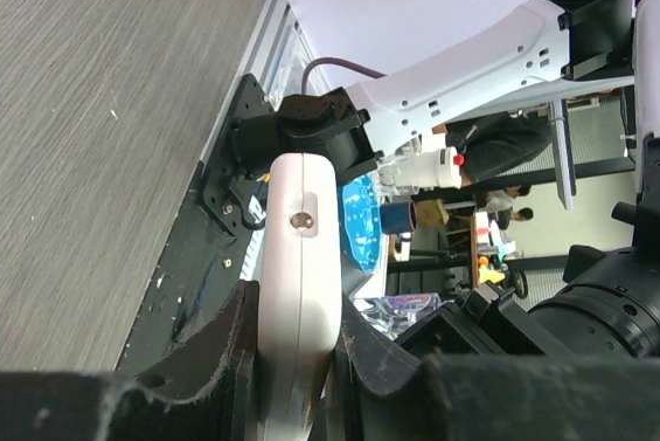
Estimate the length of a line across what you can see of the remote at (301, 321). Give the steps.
Real span ~ 1.8 cm
Edges: (258, 318), (341, 324)
Span in the image = sqrt((341 - 258)**2 + (324 - 318)**2) = 83 px
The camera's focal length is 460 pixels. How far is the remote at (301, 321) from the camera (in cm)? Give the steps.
Distance from the camera = focal length * real span / span in the image = 460 * 1.8 / 83 = 10.0 cm
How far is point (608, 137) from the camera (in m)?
4.041
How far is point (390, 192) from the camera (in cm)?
98.7
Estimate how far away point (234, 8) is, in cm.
54.4
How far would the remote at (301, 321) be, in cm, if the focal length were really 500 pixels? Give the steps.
Distance from the camera = focal length * real span / span in the image = 500 * 1.8 / 83 = 10.8 cm
